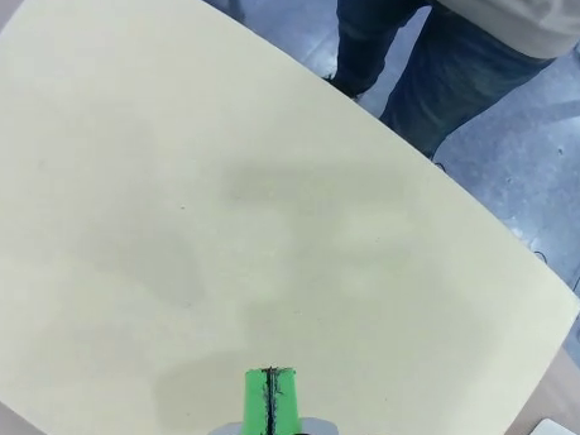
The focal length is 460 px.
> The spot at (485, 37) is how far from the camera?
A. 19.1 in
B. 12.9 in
A
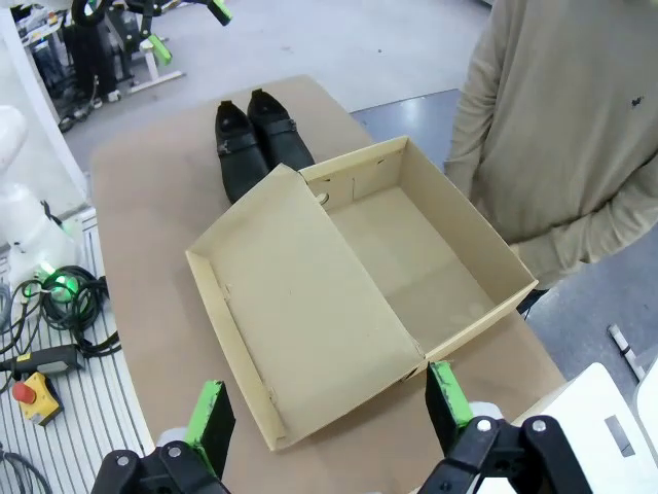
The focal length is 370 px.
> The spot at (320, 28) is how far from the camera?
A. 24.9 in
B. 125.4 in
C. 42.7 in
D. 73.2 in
B
